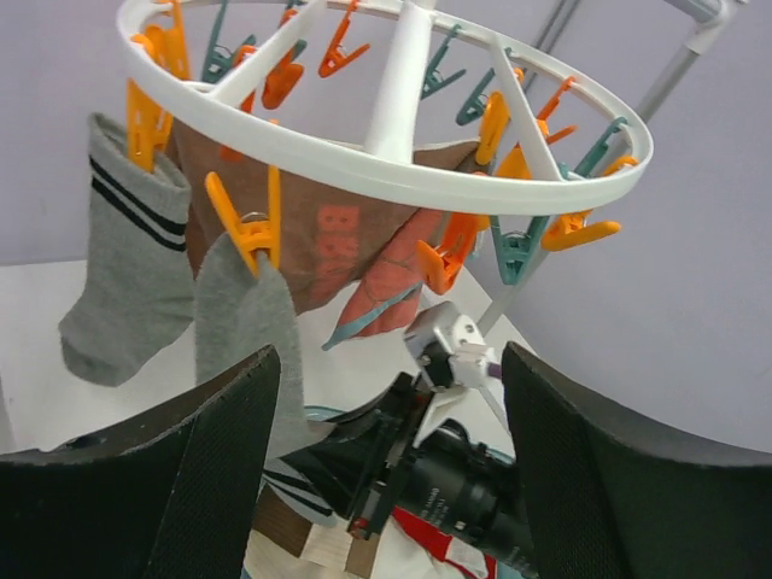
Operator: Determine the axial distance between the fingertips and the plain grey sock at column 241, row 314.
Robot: 79 millimetres
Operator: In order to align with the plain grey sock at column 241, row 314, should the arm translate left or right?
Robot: left
